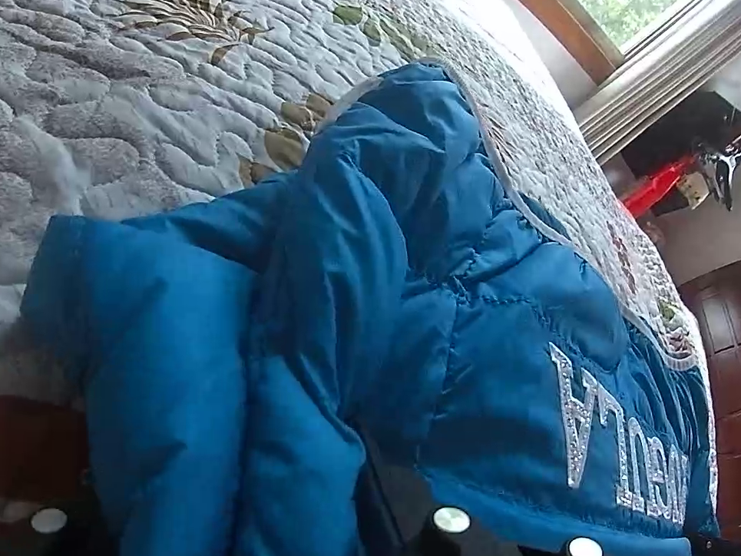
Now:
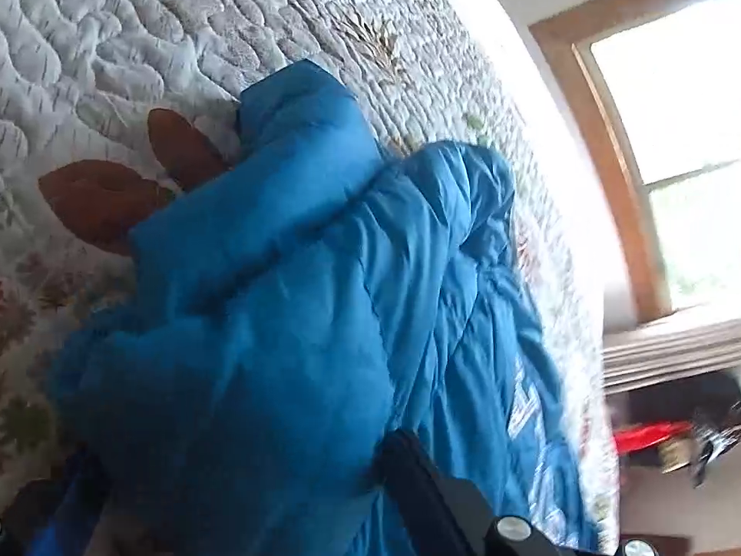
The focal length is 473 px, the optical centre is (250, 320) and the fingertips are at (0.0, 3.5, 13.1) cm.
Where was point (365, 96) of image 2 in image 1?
[202, 97]
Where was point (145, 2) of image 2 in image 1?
out of view
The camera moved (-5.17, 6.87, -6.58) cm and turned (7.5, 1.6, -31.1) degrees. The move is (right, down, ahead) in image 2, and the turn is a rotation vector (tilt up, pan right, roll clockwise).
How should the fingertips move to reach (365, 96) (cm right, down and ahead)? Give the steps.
Match in image 1: (202, 97)
Lens distortion: too large to triangulate
Depth by eye ≈ 26.2 cm
Right of the camera ≈ 7.1 cm
Down from the camera ≈ -13.8 cm
From the fingertips = (right, down, depth) - fingertips = (7.1, -13.8, 26.2) - (0.0, 3.5, 13.1) = (7.1, -17.3, 13.1) cm
If I closed now, would that point be between the fingertips? no
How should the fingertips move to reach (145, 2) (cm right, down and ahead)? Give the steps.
Match in image 1: out of view, so can't triangulate
Depth by eye ≈ 16.9 cm
Right of the camera ≈ -4.6 cm
Down from the camera ≈ -13.9 cm
From the fingertips = (right, down, depth) - fingertips = (-4.6, -13.9, 16.9) - (0.0, 3.5, 13.1) = (-4.6, -17.4, 3.8) cm
If I closed now, would that point be between the fingertips? no
